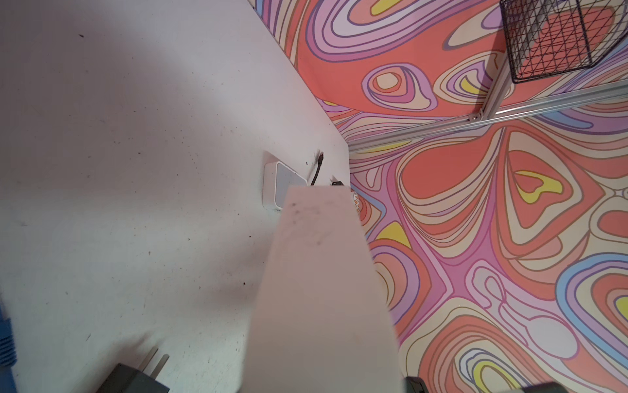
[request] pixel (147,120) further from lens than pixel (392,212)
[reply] nope
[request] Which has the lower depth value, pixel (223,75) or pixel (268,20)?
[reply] Pixel (223,75) is closer to the camera.
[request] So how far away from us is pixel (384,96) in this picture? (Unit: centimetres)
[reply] Somewhere near 64.0cm.
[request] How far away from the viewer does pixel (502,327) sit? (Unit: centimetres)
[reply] I'd estimate 58.8cm.
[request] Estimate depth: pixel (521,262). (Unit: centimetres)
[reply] Depth: 60.0cm.
